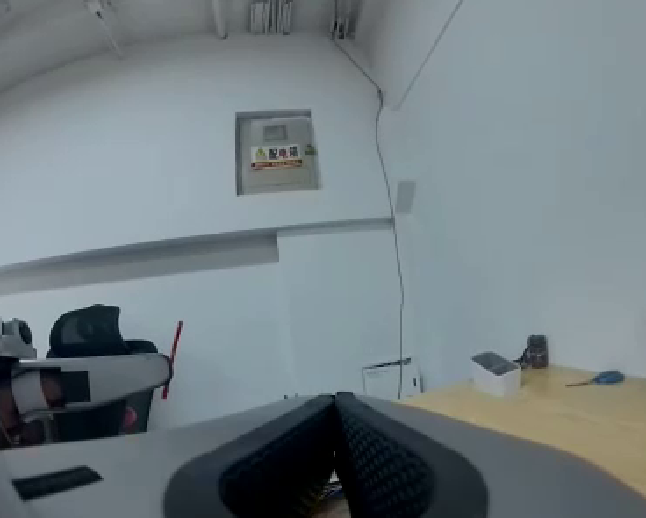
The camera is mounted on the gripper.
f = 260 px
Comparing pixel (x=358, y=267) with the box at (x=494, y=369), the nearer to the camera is the box at (x=494, y=369).
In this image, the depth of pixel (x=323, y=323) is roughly 1.33 m.
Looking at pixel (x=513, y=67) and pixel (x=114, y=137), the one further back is pixel (x=114, y=137).
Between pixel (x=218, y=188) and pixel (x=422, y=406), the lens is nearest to pixel (x=422, y=406).
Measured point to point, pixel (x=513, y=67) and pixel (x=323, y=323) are 1.34 m apart.
